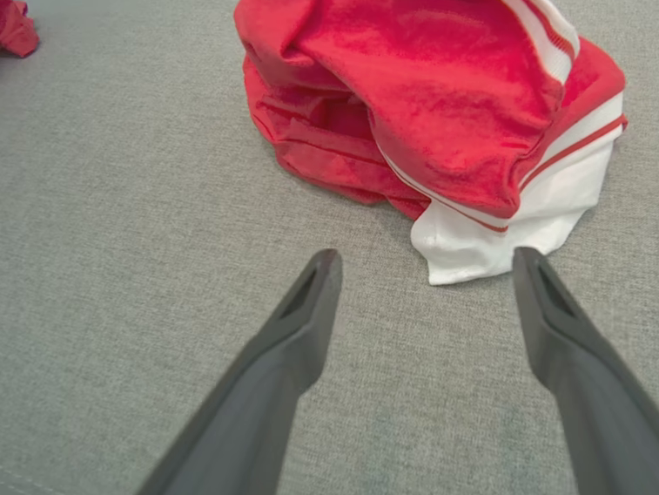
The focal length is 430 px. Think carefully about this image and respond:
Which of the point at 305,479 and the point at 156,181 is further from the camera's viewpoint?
the point at 156,181

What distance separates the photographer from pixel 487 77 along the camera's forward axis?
14.5 cm

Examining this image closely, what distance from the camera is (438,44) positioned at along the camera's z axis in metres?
0.15

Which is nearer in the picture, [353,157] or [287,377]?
[287,377]

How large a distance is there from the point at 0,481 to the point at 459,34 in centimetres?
28.0

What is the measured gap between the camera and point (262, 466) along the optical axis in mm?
69

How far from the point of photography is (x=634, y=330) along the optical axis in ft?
0.52

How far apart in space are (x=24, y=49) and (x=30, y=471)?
0.35 metres

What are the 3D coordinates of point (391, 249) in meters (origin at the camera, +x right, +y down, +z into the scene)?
(0.029, 0.001, 0.202)

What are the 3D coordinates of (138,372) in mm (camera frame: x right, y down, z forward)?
(-84, 56, 213)

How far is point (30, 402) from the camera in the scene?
0.744ft

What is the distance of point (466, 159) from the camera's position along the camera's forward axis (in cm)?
14.5

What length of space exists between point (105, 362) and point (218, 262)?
6.7cm

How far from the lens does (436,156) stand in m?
0.15

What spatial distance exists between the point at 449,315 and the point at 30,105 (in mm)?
345

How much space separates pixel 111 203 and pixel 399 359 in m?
0.19

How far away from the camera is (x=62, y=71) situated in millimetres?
369

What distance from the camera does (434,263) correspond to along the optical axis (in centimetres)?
18.6

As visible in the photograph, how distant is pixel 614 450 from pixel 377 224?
0.16m

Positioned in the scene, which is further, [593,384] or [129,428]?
[129,428]

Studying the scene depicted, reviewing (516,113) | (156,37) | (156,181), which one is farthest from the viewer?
(156,37)

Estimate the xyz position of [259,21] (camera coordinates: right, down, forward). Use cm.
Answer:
(-2.8, -9.1, 17.6)

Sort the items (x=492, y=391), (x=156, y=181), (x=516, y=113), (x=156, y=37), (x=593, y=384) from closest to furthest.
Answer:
1. (x=593, y=384)
2. (x=516, y=113)
3. (x=492, y=391)
4. (x=156, y=181)
5. (x=156, y=37)
